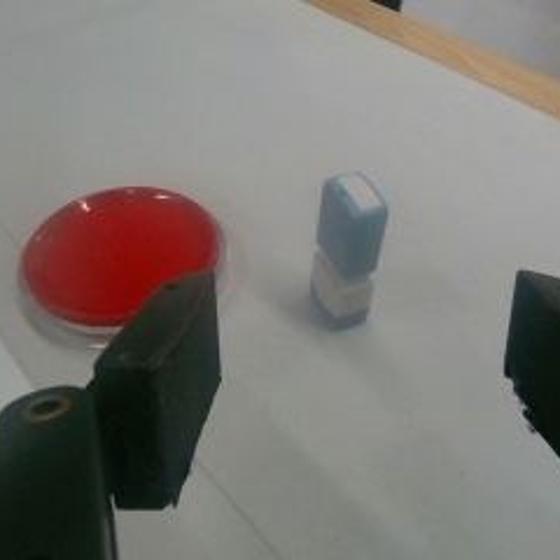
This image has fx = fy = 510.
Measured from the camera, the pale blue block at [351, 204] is 0.16 m away.
